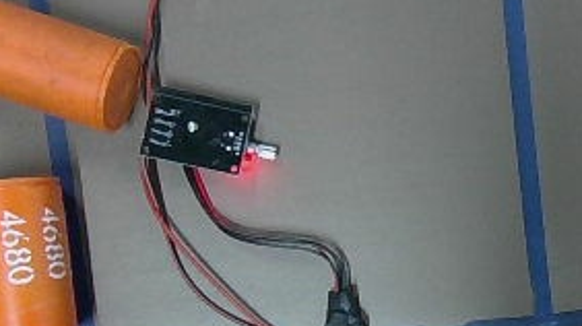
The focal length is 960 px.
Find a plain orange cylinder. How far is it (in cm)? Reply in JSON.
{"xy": [25, 56], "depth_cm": 44.2}
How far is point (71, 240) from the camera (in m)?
0.50
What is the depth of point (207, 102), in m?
0.48
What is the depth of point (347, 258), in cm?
49.7
